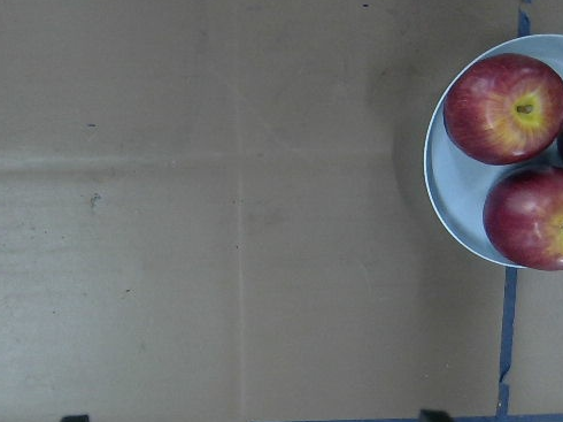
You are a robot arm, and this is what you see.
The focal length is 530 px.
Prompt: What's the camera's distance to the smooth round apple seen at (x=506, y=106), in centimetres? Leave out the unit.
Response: 36.4

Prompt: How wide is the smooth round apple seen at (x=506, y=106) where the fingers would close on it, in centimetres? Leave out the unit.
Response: 7.6

